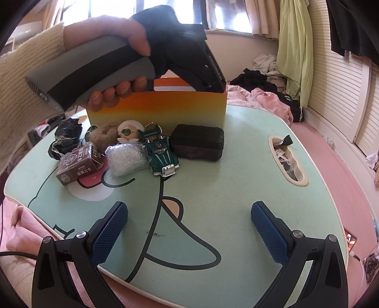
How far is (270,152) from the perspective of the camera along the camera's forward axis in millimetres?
187

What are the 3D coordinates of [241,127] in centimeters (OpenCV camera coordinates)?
(9.0, -5.7, 23.7)

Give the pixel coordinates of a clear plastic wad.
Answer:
(126,160)

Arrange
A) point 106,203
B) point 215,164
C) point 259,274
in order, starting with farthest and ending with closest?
point 215,164 → point 106,203 → point 259,274

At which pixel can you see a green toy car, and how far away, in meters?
[161, 154], 0.148 meters

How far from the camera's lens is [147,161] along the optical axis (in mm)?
153

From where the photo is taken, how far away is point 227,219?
11.6 cm

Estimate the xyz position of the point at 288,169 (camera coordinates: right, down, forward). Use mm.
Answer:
(137, 12, 165)

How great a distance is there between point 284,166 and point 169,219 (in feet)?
0.532

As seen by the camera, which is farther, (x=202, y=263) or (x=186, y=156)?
(x=186, y=156)

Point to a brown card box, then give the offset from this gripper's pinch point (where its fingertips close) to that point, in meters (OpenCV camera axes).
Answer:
(79, 164), offset (-0.125, -0.031, 0.001)

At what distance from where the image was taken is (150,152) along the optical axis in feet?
0.483

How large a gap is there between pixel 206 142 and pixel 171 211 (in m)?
0.081

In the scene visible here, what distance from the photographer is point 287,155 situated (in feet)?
0.604

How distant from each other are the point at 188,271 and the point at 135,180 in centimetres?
10.2

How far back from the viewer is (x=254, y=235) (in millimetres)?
103

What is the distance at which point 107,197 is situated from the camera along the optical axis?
0.124 meters

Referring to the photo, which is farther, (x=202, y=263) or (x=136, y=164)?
(x=136, y=164)

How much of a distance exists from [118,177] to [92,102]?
0.085 meters

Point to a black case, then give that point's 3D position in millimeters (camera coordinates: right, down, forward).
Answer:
(198,142), at (10, -19, 158)

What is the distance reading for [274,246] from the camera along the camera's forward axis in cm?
6.7
